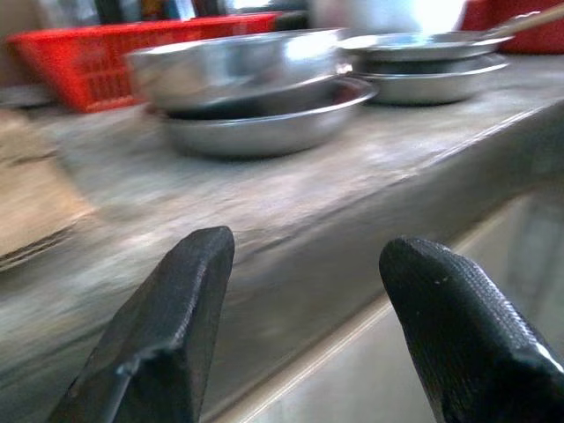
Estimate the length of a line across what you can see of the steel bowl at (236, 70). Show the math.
True span ≈ 13.4 cm
Opposite edges: (134, 82), (339, 59)
Apparent span = sqrt((339 - 134)^2 + (82 - 59)^2) = 206 px
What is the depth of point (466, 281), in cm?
6.9
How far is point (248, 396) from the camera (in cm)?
18.1
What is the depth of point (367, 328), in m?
0.235
